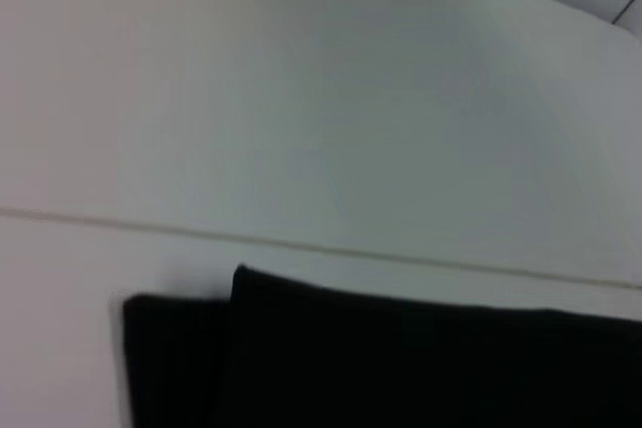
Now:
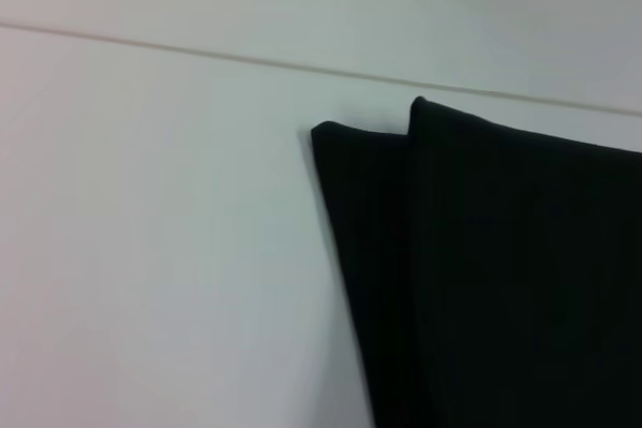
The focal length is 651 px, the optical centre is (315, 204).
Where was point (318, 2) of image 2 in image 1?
[160, 148]
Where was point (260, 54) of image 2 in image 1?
[82, 210]
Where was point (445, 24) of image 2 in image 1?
[293, 170]
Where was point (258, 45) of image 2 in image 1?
[81, 200]
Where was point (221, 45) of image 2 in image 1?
[36, 201]
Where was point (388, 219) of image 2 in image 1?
[193, 413]
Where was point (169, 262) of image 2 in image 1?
out of view
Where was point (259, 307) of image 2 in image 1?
out of view
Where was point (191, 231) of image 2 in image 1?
out of view
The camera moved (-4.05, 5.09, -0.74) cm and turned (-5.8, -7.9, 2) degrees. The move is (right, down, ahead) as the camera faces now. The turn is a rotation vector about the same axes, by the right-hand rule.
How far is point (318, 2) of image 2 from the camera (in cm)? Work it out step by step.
In image 1: (160, 148)
Lens distortion: small
With the camera's turn undone = (160, 148) rotated by (5.8, 7.9, -2) degrees = (248, 87)
Parallax in y = 87 - 2 = 85 px
Pixels from centre = 87 - 204 = -117 px
Depth = (focal length * move down - pixels from centre * move ahead) / parallax = (651 * 5.09 - (-117) * (-0.74)) / 85 = (3313.59 - 86.58) / 85 = 3227.01 / 85 = 38.0 cm
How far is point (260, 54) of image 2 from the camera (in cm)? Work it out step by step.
In image 1: (82, 210)
Lens distortion: small
With the camera's turn undone = (82, 210) rotated by (5.8, 7.9, -2) degrees = (178, 151)
Parallax in y = 151 - 54 = 97 px
Pixels from centre = 151 - 204 = -53 px
Depth = (focal length * move down - pixels from centre * move ahead) / parallax = (651 * 5.09 - (-53) * (-0.74)) / 97 = (3313.59 - 39.22) / 97 = 3274.37 / 97 = 33.8 cm
